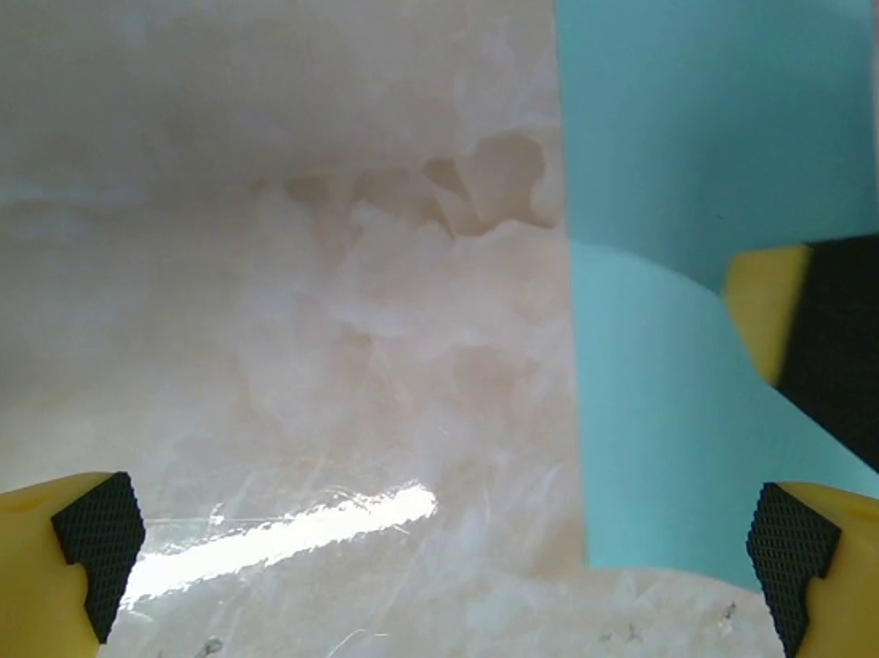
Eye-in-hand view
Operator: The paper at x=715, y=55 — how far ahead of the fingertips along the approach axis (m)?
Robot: Approx. 0.155 m.
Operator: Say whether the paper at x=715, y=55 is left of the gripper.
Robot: No.
